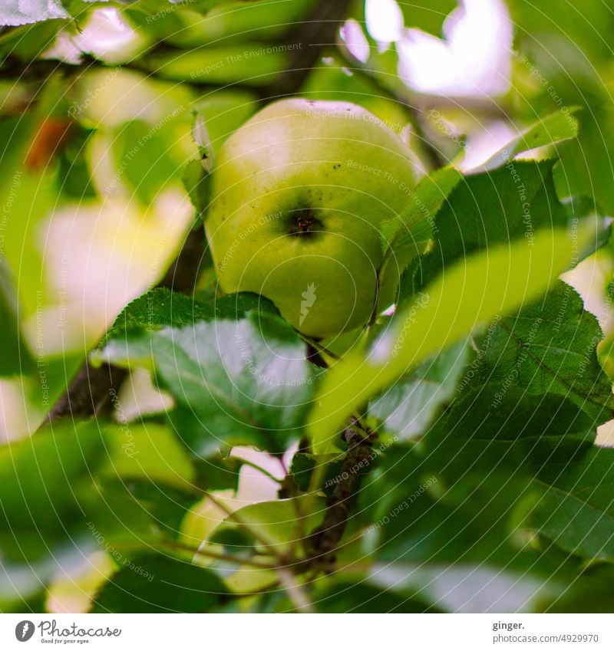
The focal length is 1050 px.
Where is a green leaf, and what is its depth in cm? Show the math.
Pixel: (440, 322)
Edges: (308, 425), (585, 235)
Span in pixels = √((585 − 308)² + (425 − 235)²) = 336 px
Physical span ≈ 9.8 cm
Distance = focal length × physical span ÷ span in pixels = 1050 × 9.8 ÷ 336 = 30.6 cm
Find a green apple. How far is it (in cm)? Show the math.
Pixel: (307, 211)
Edges: (295, 326), (321, 103)
Span in pixels = √((321 − 295)² + (326 − 103)²) = 225 px
Physical span ≈ 6.4 cm
Distance = focal length × physical span ÷ span in pixels = 1050 × 6.4 ÷ 225 = 29.9 cm
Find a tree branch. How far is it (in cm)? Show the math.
Pixel: (341, 498)
Edges: (319, 566), (368, 431)
Span in pixels = √((368 − 319)² + (566 − 431)²) = 144 px
Physical span ≈ 4.3 cm
Distance = focal length × physical span ÷ span in pixels = 1050 × 4.3 ÷ 144 = 31.4 cm
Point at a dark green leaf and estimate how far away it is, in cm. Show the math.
Pixel: (161, 588)
Edges: (97, 594), (224, 586)
Span in pixels = √((224 − 97)² + (594 − 586)²) = 127 px
Physical span ≈ 3.9 cm
Distance = focal length × physical span ÷ span in pixels = 1050 × 3.9 ÷ 127 = 32.2 cm
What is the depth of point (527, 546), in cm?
32.7
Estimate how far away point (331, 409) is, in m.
0.31
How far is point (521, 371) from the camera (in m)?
0.31
